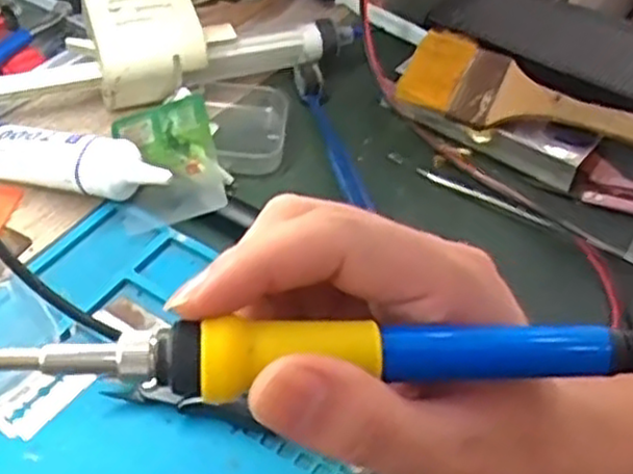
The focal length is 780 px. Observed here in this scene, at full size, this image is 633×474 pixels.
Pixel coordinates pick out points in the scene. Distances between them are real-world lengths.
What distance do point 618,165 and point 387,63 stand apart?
171 mm

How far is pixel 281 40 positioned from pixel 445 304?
0.301 metres

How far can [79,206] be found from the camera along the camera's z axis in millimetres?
398

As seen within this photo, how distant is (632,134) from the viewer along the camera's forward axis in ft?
1.373

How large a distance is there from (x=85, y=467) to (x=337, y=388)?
15.6 centimetres

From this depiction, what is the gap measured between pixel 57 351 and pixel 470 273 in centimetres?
10.9

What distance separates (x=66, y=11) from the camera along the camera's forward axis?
0.492 metres

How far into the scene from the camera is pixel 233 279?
0.635ft

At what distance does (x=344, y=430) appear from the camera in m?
0.187

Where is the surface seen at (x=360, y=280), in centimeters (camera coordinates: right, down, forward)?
(1.1, 1.1, 20.3)

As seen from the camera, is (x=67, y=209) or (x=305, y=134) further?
(x=305, y=134)

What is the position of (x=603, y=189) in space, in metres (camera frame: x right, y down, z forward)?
(0.157, -0.026, 0.431)

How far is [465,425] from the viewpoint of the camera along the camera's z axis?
0.204 m

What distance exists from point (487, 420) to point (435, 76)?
27.2 cm

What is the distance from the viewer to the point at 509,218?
413 mm

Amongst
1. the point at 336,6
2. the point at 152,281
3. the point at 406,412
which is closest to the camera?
the point at 406,412

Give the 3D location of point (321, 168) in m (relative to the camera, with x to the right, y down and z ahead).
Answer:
(0.003, -0.038, 0.432)

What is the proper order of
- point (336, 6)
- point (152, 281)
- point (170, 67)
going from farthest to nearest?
point (336, 6)
point (170, 67)
point (152, 281)

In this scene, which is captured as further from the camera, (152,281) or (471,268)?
(152,281)

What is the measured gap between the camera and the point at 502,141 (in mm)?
436

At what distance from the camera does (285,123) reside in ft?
1.461

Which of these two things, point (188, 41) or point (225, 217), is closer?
point (225, 217)

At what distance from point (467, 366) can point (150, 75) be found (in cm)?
28.4
